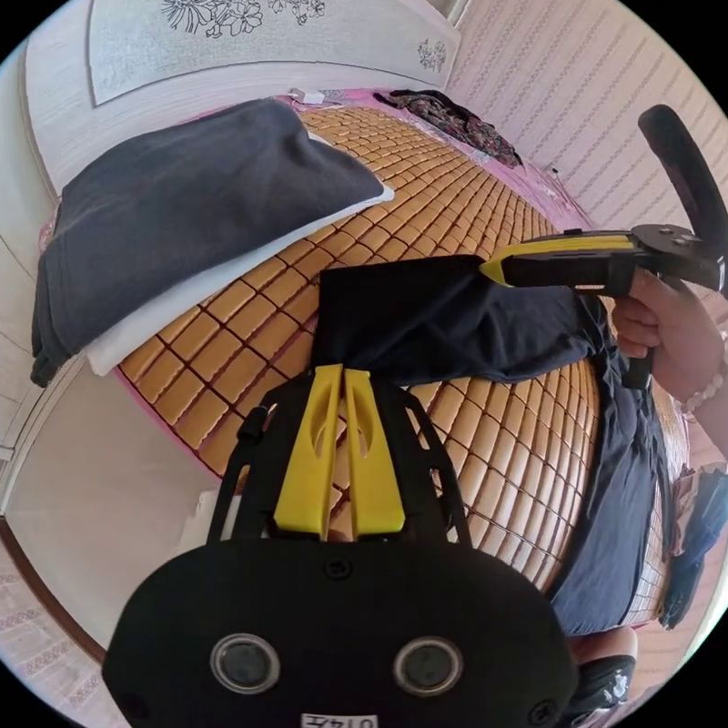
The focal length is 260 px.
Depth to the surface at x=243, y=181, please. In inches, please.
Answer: 6.8in
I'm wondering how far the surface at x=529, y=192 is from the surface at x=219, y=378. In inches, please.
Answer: 38.2in
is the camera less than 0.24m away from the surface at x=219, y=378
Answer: Yes
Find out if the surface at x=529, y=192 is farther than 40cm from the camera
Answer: Yes
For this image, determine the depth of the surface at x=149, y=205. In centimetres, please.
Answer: 13.9cm
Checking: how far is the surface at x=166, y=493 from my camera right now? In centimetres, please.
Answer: 12.6cm
